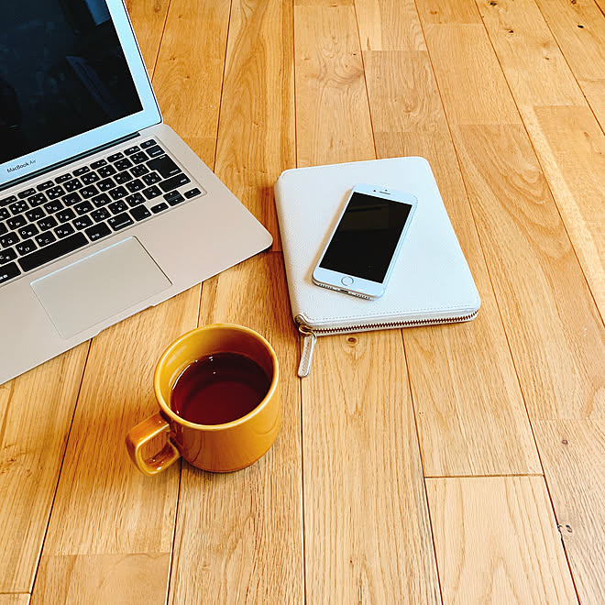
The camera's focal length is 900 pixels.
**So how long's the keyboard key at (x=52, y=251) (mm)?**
64 mm.

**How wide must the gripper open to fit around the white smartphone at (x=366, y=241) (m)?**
0.062 m.

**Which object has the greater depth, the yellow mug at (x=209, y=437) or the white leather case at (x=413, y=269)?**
The white leather case.

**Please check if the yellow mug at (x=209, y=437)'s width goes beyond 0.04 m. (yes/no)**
Yes.

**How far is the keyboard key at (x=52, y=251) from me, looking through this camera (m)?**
0.819 m.

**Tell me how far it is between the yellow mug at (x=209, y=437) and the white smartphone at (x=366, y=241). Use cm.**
26.0 cm.

